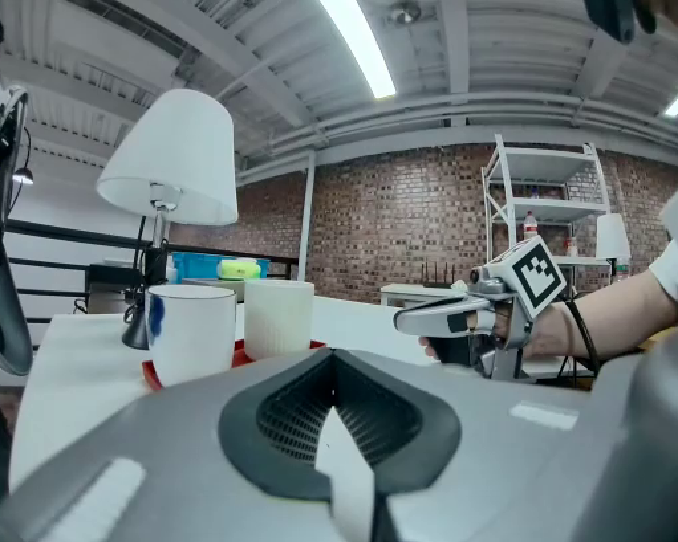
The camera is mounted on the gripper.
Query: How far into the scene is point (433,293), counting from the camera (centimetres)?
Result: Looks like 134.3 centimetres.
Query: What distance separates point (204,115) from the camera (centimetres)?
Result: About 19.2 centimetres.
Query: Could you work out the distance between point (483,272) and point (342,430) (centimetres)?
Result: Close to 23.2 centimetres.
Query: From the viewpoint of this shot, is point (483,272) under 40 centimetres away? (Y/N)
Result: Y
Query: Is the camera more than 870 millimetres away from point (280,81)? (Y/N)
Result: Y
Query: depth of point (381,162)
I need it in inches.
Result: I'd say 91.2 inches.
